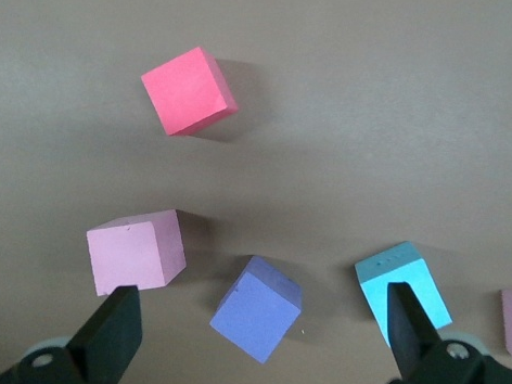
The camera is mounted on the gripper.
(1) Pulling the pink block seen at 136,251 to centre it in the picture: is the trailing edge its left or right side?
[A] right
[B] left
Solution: B
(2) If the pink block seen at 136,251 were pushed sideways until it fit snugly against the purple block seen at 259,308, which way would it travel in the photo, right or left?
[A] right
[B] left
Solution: A
